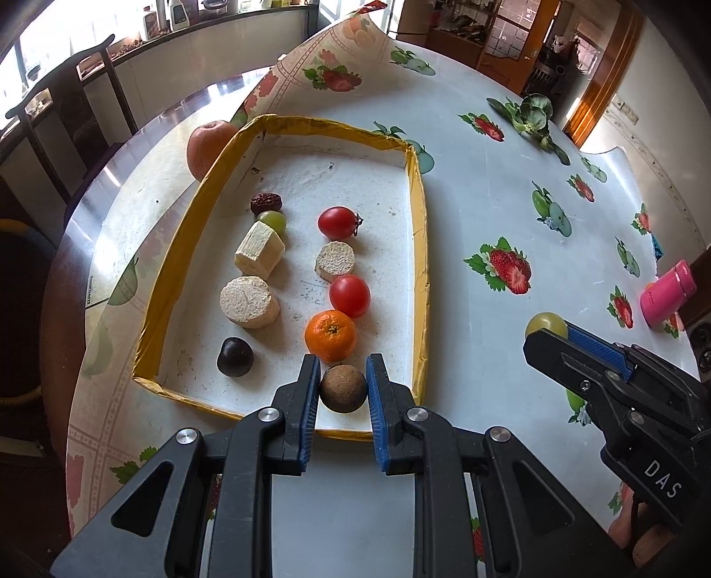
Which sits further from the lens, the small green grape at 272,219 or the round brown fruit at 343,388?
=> the small green grape
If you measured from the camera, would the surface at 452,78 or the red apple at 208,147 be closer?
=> the red apple at 208,147
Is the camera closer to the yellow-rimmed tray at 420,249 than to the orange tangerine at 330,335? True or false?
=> false
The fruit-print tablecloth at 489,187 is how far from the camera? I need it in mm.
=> 307 mm
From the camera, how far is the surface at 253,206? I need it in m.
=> 0.233 m
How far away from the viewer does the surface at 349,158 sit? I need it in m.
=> 0.294 m
